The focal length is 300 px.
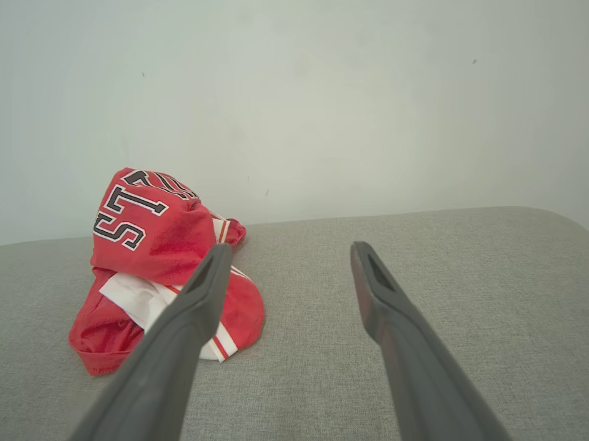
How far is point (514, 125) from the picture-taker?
51.9 cm

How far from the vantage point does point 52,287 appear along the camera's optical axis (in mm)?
366

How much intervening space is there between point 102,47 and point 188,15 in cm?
16.9

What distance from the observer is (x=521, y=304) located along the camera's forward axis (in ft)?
0.84

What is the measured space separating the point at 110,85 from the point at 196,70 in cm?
16.8

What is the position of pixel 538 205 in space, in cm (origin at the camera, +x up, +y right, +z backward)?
(3.1, 48.1, -56.9)

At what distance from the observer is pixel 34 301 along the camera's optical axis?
1.131 ft

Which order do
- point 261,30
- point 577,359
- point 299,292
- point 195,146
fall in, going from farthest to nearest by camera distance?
1. point 195,146
2. point 261,30
3. point 299,292
4. point 577,359

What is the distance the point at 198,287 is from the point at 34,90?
726 millimetres

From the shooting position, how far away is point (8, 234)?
718 millimetres

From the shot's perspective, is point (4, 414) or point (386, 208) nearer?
point (4, 414)

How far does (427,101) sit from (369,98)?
101mm

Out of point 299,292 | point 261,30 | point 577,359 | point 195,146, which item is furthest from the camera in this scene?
point 195,146

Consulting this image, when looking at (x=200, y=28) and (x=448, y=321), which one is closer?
(x=448, y=321)

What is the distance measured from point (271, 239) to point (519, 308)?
0.948ft

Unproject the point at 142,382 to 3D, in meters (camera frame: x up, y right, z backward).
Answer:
(-0.033, -0.031, -0.059)

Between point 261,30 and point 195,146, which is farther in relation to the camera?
point 195,146

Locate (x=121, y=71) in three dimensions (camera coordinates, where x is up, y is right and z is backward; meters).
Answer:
(0.265, -0.308, -0.555)

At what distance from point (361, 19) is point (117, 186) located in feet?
1.45

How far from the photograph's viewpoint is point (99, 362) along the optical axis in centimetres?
23.7

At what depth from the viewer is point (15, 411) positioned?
8.65 inches

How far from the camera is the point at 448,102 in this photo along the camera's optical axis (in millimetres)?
519

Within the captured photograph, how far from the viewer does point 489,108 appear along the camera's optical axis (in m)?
0.51
